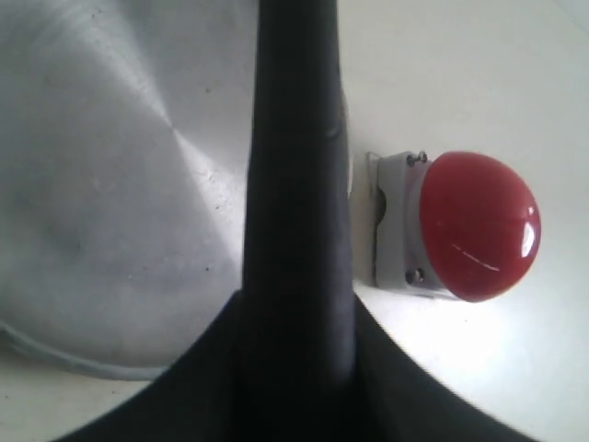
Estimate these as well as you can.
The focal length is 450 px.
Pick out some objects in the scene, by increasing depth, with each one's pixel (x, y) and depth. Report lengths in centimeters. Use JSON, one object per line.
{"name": "round metal pan", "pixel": [125, 132], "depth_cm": 18.9}
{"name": "red dome push button", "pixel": [479, 221], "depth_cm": 25.0}

